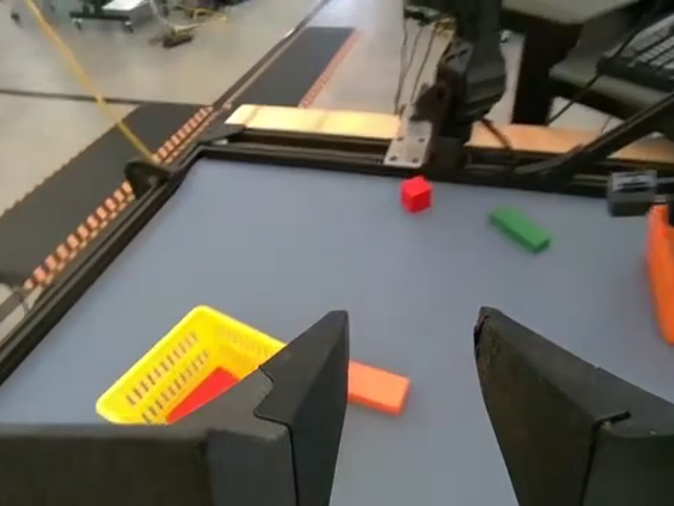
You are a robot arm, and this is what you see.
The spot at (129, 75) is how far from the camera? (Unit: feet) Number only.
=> 10.9
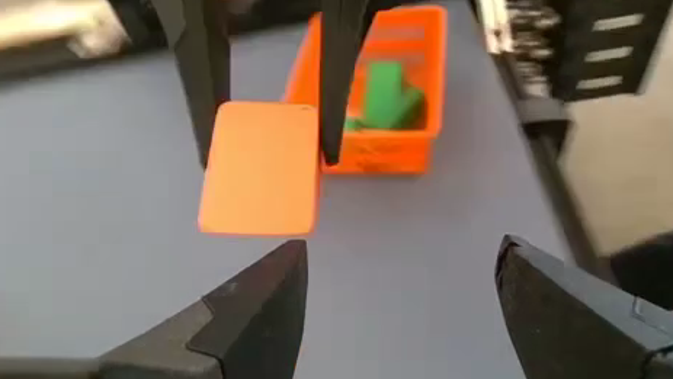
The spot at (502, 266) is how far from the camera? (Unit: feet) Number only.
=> 0.3
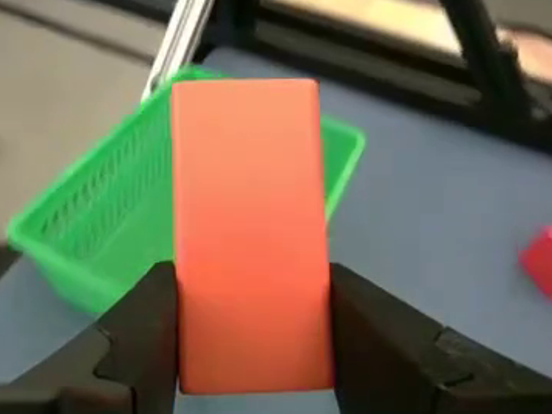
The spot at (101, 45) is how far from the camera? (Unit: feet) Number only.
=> 5.8
